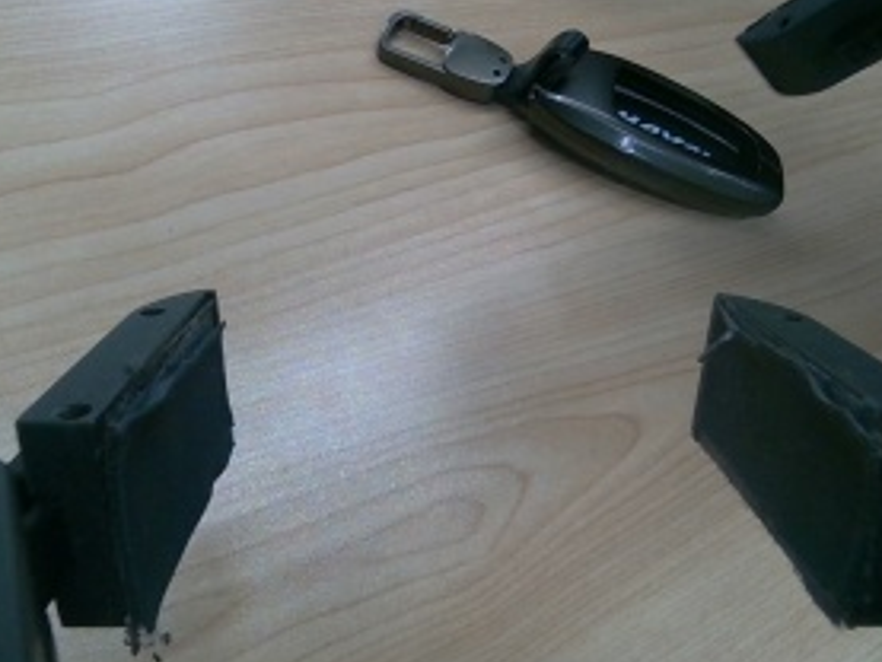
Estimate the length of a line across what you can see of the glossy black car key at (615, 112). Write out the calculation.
Actual size ≈ 13.1 cm
Endpoints: (411, 12), (782, 195)
Apparent size = √((782 - 411)² + (195 - 12)²) = 414 px
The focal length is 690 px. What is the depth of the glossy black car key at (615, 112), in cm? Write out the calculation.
Distance = focal length · actual size / apparent size = 690 · 13.1 / 414 = 21.8 cm
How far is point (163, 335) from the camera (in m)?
0.09
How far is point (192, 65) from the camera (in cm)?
19.5
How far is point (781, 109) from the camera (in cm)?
26.2
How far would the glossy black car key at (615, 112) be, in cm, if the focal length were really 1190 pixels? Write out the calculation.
Distance = focal length · actual size / apparent size = 1190 · 13.1 / 414 = 37.7 cm
